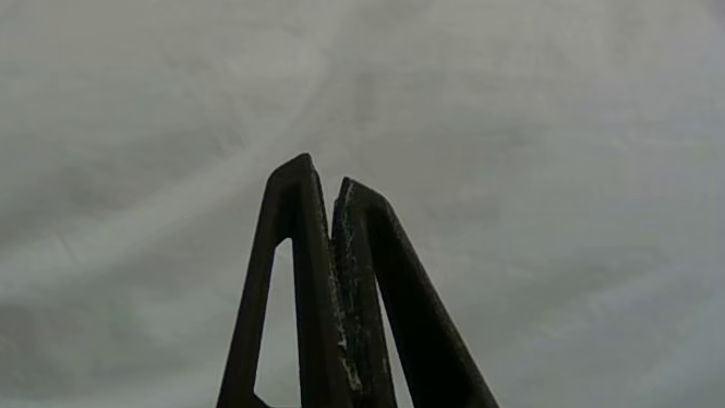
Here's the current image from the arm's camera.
The point at x=585, y=390 lies at roughly 30.1 centimetres from the camera.
The camera depth at the point at x=387, y=70 is 31.5 centimetres.
From where the picture was taken, the point at x=403, y=4 is about 32.6 centimetres away.
Between the point at x=150, y=35 and the point at x=387, y=70, the distance is 10.5 centimetres.
